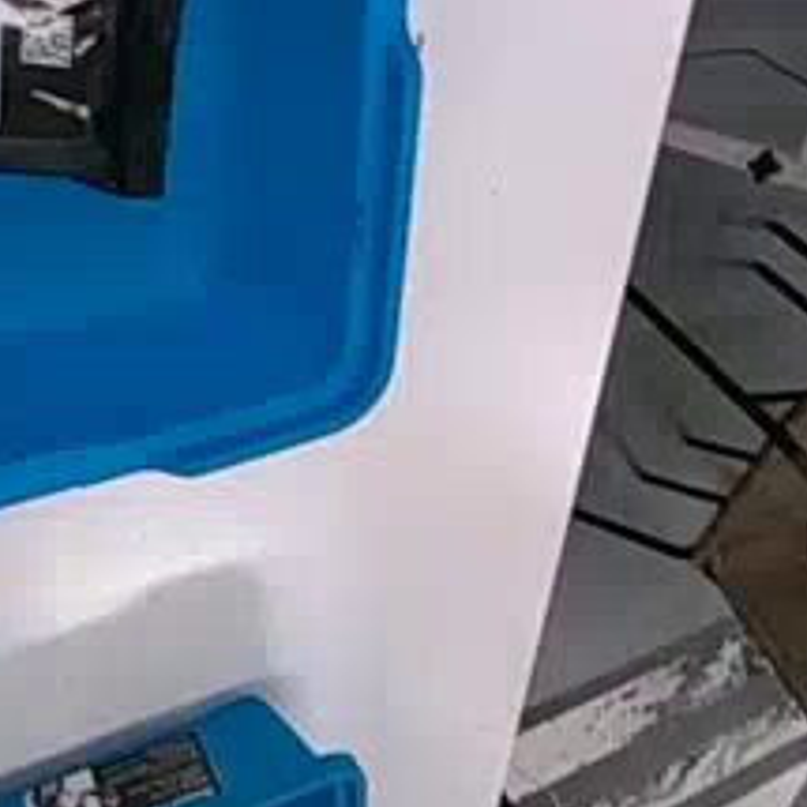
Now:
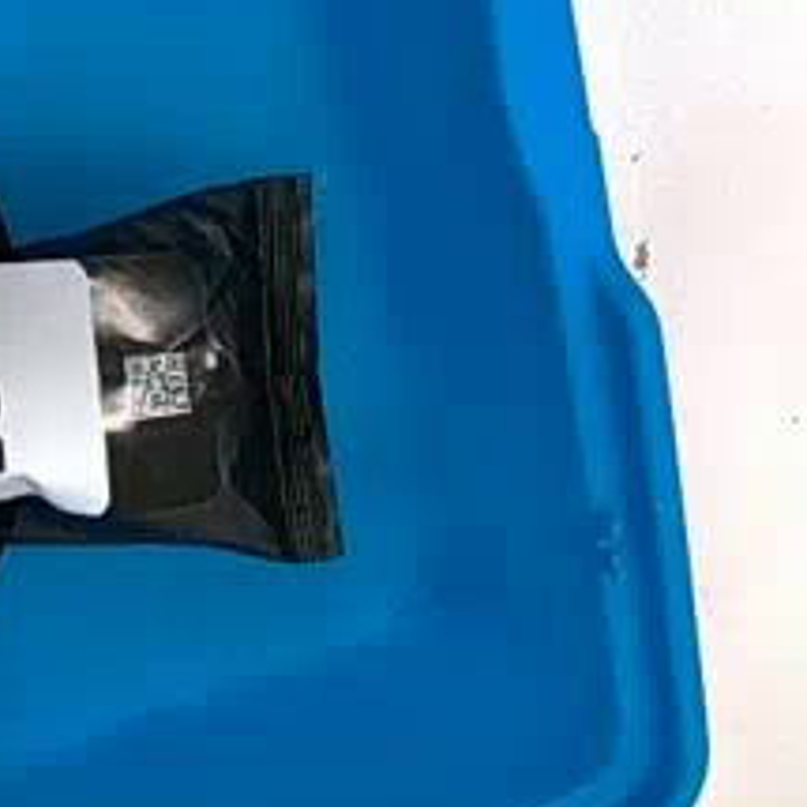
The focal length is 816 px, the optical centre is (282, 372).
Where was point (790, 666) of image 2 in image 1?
[447, 370]
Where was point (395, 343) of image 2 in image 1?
[238, 75]
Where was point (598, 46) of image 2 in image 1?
out of view
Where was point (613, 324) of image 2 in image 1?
[395, 79]
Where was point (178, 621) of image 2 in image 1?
[40, 259]
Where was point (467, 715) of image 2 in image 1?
[247, 341]
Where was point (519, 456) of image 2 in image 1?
[314, 168]
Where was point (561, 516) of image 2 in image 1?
[334, 210]
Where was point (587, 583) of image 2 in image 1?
[342, 257]
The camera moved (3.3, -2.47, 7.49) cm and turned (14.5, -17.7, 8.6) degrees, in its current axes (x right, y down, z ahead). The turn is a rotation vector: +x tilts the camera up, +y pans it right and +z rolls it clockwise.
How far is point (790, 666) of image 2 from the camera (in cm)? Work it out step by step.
Same point in image 1: (447, 370)
Lens distortion: small
With the camera's turn undone = (447, 370) rotated by (-14.5, 17.7, -8.6) degrees = (762, 545)
Shift in y = 545 - 666 = -121 px
Pixels from centre = 545 - 372 = 173 px
Depth = (focal length * move down - pixels from centre * move ahead) / shift = (816 * (-2.47) - 173 * 7.49) / (-121) = (-2015.52 - 1295.77) / (-121) = -3311.29 / (-121) = 27.4 cm
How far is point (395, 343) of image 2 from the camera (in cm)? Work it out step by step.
Same point in image 1: (238, 75)
Lens distortion: small
With the camera's turn undone = (238, 75) rotated by (-14.5, 17.7, -8.6) degrees = (462, 281)
Shift in x = 462 - 395 = 67 px
Pixels from centre = 462 - 282 = 180 px
Depth = (focal length * move right - pixels from centre * move ahead) / shift = (816 * 3.3 - 180 * 7.49) / 67 = (2692.8 - 1348.2) / 67 = 1344.6 / 67 = 20.1 cm
